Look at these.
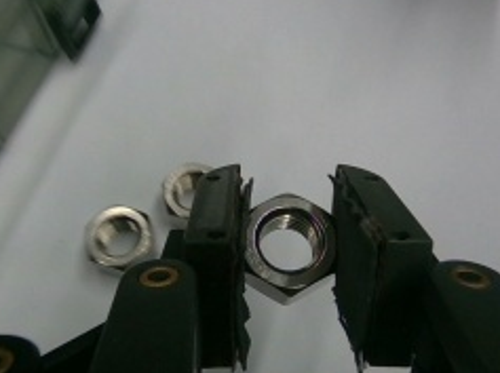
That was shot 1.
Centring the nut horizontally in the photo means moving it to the right.
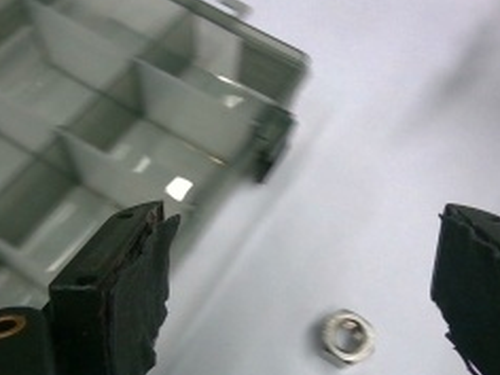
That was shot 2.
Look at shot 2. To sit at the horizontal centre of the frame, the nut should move left.
